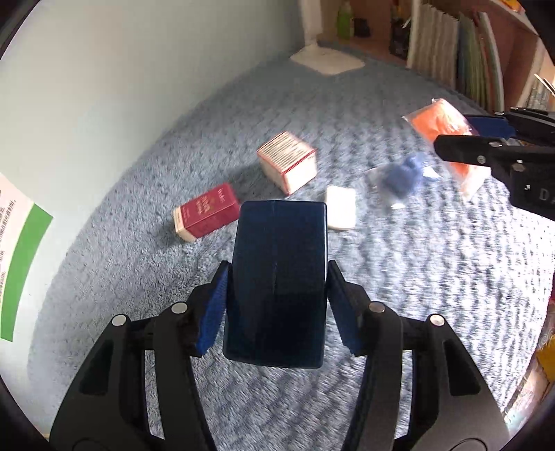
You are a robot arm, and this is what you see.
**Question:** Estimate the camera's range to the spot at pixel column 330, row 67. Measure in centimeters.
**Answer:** ~34.4 cm

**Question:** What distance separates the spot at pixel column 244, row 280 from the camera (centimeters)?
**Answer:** ~10.3 cm

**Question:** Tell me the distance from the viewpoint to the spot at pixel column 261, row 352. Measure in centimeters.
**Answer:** ~8.6 cm

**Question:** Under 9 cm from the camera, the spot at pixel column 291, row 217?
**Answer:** no

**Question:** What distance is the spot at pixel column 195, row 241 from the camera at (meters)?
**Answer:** ~0.216 m

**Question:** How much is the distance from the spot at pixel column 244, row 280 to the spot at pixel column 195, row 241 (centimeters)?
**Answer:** ~13.4 cm

